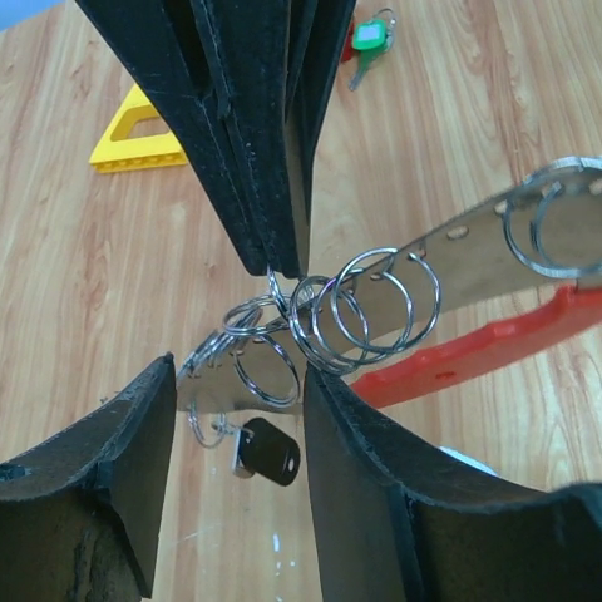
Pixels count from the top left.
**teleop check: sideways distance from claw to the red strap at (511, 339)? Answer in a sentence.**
Relative to the jaws, the side-to-side position of the red strap at (511, 339) is 7.0 cm to the right.

